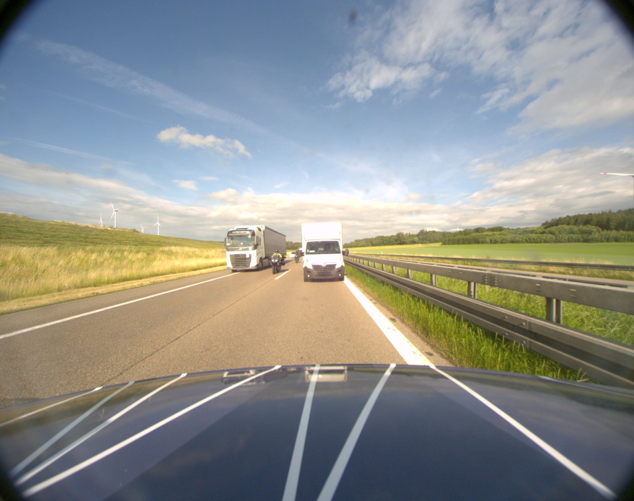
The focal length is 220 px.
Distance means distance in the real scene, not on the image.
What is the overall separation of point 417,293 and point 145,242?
217ft

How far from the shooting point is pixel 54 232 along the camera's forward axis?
4141 cm

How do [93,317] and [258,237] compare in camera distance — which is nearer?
[93,317]

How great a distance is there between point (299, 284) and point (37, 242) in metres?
39.6

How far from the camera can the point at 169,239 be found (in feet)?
250

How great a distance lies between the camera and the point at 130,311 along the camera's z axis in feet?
22.3

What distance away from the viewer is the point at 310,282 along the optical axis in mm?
11604

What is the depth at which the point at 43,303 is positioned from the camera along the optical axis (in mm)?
8561

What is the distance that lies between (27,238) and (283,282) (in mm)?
40799

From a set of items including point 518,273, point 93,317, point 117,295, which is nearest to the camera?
point 93,317

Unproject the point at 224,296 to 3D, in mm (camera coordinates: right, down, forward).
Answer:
(-3594, 1671, 8563)

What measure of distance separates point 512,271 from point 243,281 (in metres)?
19.6

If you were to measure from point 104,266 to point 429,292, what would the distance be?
82.5 feet

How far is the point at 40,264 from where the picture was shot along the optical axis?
54.7ft

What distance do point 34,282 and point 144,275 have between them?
5.13 meters

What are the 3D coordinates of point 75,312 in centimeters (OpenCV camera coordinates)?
(-762, 187, 698)

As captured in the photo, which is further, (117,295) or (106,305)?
(117,295)

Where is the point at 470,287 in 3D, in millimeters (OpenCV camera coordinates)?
(2356, 532, 3440)

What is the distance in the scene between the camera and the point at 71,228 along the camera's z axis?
2047 inches

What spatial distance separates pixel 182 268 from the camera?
68.3 feet

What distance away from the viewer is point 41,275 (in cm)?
1441

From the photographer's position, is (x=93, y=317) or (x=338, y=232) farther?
(x=338, y=232)

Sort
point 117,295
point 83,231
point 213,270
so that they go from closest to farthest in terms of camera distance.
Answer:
point 117,295, point 213,270, point 83,231
